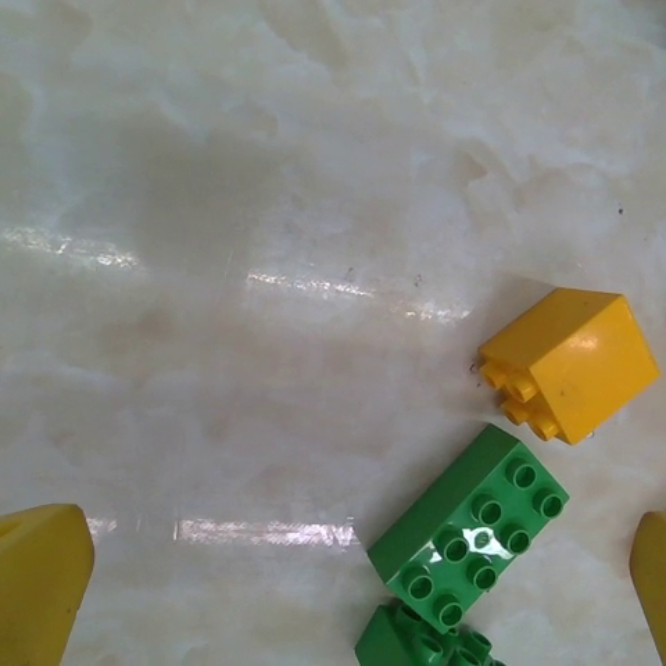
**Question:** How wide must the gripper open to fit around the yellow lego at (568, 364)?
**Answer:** 51 millimeters

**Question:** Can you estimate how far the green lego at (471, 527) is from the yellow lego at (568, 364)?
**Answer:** 61 millimeters

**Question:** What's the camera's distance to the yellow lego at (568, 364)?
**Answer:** 163 millimeters

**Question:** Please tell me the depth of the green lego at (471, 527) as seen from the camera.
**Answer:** 176 millimeters

